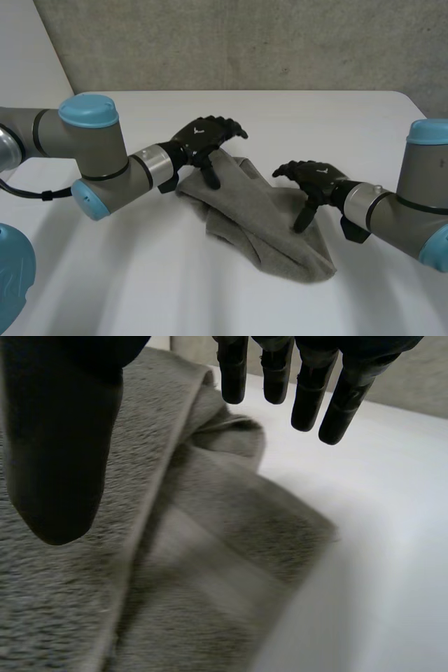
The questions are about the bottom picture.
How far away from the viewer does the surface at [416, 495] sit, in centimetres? 27.7
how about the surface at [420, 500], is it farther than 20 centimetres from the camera Yes.
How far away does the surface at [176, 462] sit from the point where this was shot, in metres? 0.227
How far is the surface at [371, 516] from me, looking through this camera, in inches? 10.0
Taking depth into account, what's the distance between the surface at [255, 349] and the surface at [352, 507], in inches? 23.6
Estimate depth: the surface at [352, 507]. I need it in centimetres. 26.3
